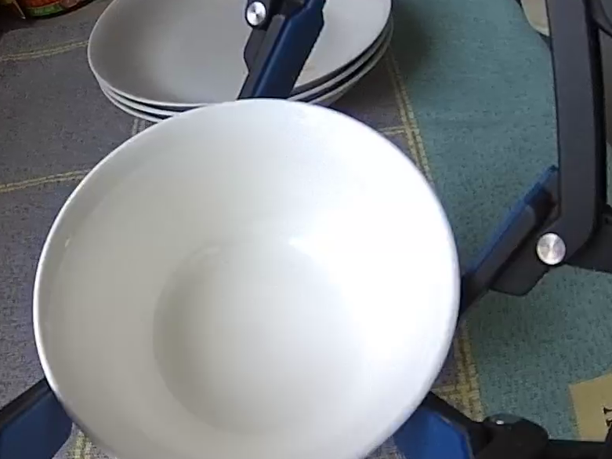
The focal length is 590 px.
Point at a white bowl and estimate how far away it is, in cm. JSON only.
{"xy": [247, 298], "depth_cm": 17.4}
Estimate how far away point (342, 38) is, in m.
0.326
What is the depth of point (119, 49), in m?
0.349
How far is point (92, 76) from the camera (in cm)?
39.3
